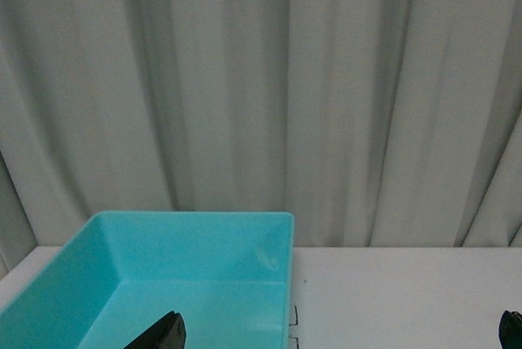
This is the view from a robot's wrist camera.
**Question:** In the hand cam, gripper up or down to aim squarely at the turquoise box at pixel (134, 316)?
**Answer:** down

**Question:** In the left-right direction, how far is the turquoise box at pixel (134, 316) from the fingers?
**Answer:** left: 20.4 centimeters

**Question:** How far does the hand need to go straight ahead to be even with the turquoise box at pixel (134, 316)?
**Answer:** roughly 27.3 centimeters

